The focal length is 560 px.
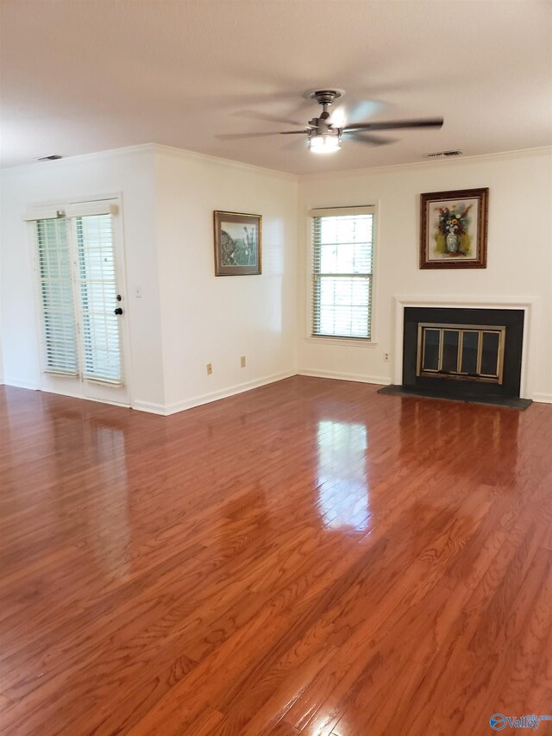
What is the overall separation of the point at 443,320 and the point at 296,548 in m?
3.81

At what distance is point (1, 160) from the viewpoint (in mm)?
5340

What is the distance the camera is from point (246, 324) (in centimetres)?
600

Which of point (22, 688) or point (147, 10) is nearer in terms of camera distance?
point (22, 688)

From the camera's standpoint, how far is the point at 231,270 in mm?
5660

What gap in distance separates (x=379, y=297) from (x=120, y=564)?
175 inches

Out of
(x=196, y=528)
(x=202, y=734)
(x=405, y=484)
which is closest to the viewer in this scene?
(x=202, y=734)

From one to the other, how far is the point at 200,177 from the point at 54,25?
2.84 m

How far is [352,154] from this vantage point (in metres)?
5.16

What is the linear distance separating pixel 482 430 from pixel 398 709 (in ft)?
10.5

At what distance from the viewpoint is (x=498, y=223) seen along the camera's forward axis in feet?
17.9

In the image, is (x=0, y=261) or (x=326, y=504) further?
(x=0, y=261)

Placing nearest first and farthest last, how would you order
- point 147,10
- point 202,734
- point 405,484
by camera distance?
point 202,734 < point 147,10 < point 405,484

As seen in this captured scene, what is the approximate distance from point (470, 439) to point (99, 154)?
4046 millimetres

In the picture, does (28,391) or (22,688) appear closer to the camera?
(22,688)

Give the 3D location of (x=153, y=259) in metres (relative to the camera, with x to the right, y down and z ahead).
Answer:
(-1.08, -0.95, 4.88)

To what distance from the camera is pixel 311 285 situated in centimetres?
666

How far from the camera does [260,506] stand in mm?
3188

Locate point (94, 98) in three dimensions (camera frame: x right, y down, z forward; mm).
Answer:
(-1112, -1648, 3402)

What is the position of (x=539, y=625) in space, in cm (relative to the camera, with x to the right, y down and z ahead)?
(100, 98, 211)

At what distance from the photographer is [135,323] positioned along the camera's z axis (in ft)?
16.8

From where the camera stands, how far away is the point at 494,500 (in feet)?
10.6

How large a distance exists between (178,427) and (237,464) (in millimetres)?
1038
